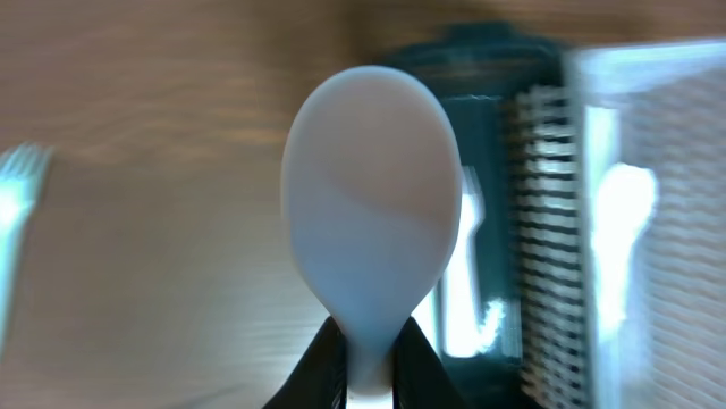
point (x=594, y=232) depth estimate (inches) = 9.3
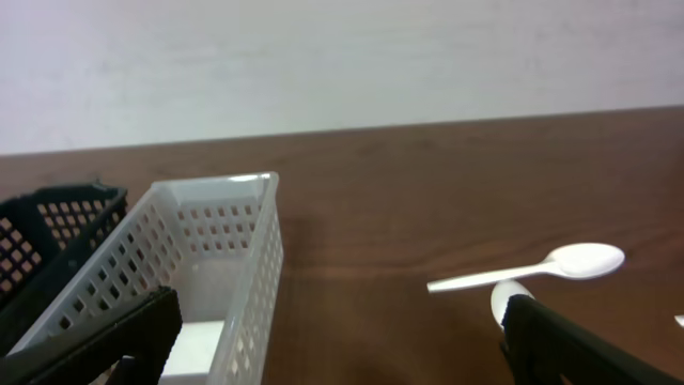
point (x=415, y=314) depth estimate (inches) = 11.1
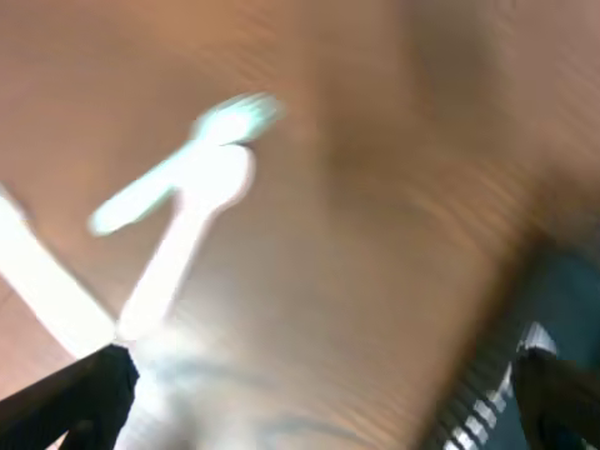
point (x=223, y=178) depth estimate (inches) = 13.1
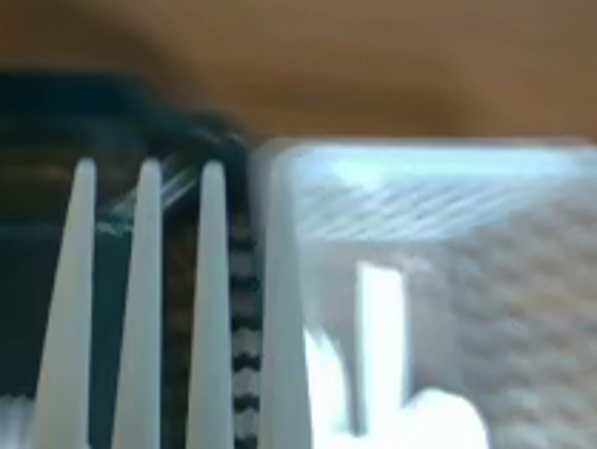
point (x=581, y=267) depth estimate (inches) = 13.3
